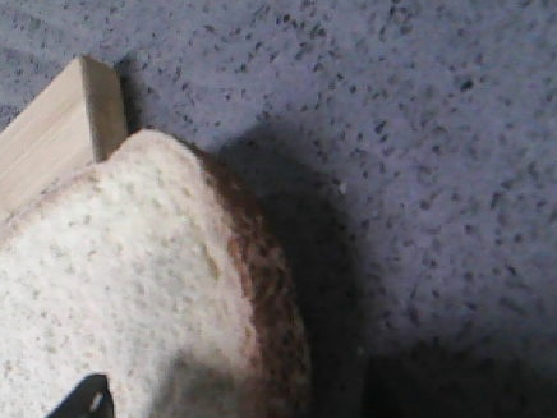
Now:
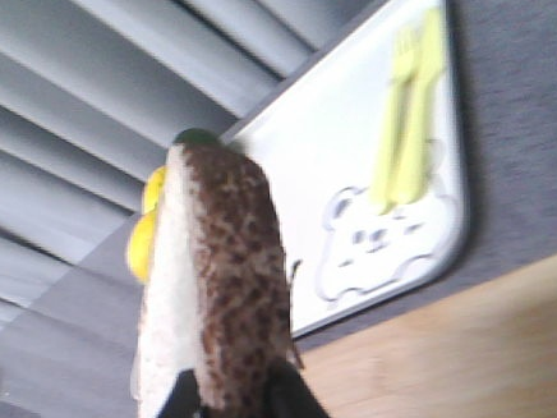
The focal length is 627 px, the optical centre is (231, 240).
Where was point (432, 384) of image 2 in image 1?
out of view
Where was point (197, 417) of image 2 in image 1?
on the gripper
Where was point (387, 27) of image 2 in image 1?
out of view
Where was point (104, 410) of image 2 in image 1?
out of view
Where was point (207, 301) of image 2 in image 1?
moved
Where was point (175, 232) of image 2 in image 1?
moved
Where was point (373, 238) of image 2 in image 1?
out of view
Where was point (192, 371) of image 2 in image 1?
moved
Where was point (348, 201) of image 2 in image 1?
out of view
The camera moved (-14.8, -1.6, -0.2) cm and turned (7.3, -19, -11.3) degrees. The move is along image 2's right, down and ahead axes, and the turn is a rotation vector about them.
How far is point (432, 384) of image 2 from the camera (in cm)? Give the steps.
Same point in image 1: out of view, so can't triangulate
Depth ≈ 29.6 cm
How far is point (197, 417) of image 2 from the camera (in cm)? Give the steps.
Same point in image 1: it moves with the camera, so can't triangulate
Depth ≈ 9.2 cm
